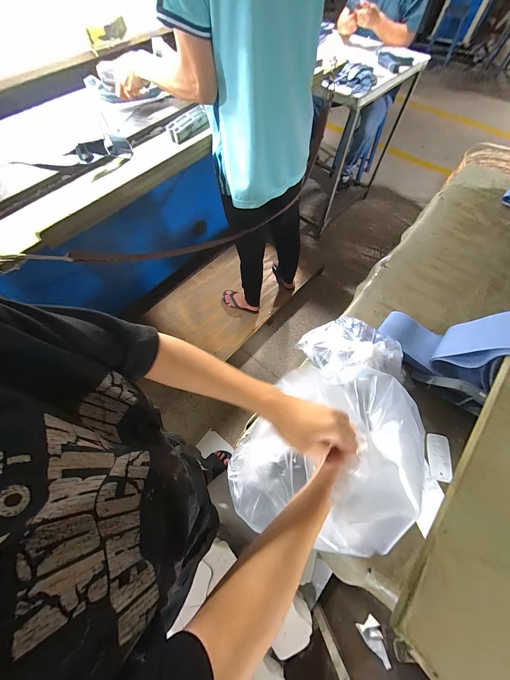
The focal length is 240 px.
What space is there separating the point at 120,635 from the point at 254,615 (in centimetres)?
14.1

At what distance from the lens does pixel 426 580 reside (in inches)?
12.54

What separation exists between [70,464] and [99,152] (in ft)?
2.902

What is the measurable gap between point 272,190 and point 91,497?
0.922m

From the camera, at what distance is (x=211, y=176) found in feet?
3.538

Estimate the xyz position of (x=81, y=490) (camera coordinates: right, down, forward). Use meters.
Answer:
(-0.155, 0.134, 0.212)

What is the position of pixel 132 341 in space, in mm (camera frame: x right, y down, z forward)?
(-163, 3, 318)

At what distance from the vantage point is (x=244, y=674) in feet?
0.761

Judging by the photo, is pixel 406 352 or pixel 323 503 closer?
pixel 323 503

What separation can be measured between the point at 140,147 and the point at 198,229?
0.759m

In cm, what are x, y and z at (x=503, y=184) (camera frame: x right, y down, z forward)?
(105.6, -65.8, 101.5)

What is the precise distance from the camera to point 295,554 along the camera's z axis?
303 mm

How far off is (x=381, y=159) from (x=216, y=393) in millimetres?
2657

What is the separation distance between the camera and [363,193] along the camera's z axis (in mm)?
2104

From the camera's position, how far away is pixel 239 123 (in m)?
0.658

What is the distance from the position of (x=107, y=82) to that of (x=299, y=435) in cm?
117.8

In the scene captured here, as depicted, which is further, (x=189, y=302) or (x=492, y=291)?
(x=189, y=302)

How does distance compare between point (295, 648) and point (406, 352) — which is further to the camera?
point (295, 648)

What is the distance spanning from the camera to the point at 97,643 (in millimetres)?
174

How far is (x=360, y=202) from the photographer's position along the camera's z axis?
6.823 ft

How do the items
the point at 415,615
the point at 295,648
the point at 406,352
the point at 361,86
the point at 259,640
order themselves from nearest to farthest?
the point at 259,640, the point at 415,615, the point at 406,352, the point at 295,648, the point at 361,86

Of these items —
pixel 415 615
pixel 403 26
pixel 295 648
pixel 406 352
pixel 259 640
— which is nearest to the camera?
pixel 259 640

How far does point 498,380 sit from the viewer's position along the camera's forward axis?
0.442 m
